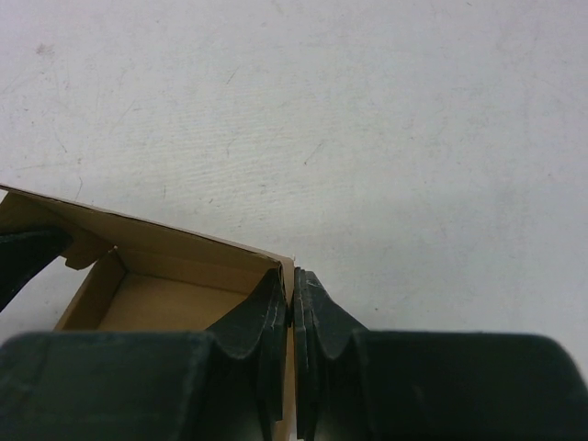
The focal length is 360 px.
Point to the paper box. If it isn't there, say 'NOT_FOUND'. (165, 298)
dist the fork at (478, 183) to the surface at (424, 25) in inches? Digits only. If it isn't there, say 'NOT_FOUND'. NOT_FOUND
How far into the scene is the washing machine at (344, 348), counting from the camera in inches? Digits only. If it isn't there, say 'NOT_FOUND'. NOT_FOUND
